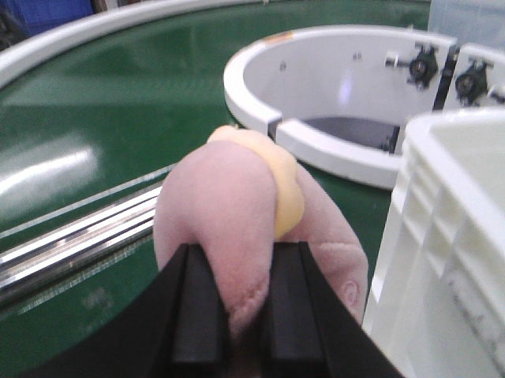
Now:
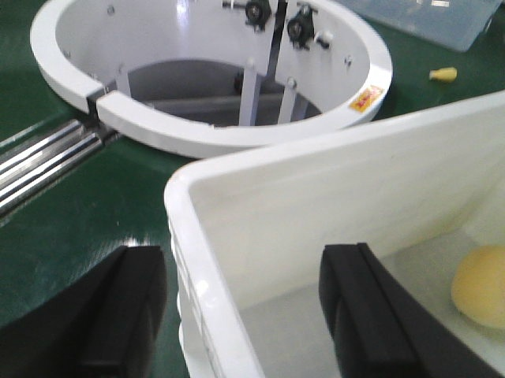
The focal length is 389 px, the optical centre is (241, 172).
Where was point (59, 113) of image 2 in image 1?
hidden
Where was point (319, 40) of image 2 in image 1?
[494, 94]
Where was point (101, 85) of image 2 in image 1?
[280, 115]
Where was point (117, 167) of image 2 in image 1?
hidden
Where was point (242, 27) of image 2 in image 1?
[404, 85]
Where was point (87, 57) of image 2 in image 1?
hidden
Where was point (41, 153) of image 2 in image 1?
hidden
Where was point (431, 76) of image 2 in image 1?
out of view
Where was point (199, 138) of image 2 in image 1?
[374, 161]
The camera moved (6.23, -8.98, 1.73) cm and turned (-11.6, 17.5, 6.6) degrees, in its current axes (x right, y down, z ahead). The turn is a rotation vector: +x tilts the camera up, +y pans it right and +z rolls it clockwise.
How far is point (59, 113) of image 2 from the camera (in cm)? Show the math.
Same point in image 1: hidden, so can't triangulate
Estimated depth ≈ 59.0 cm
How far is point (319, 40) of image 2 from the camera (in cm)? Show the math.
Same point in image 1: (494, 94)
Lens distortion: small
Without the rotation = (494, 94) rotated by (11.6, -17.5, -6.6) degrees = (346, 3)
Shift in y = 3 − 40 = -37 px
Pixels from centre = 3 − 172 = -169 px
Depth = (focal length × move down − pixels from centre × move ahead) / shift = (389 × (-8.98) − (-169) × 1.73) / (-37) = (-3493.22 − (-292.37)) / (-37) = -3200.85 / (-37) = 86.5 cm
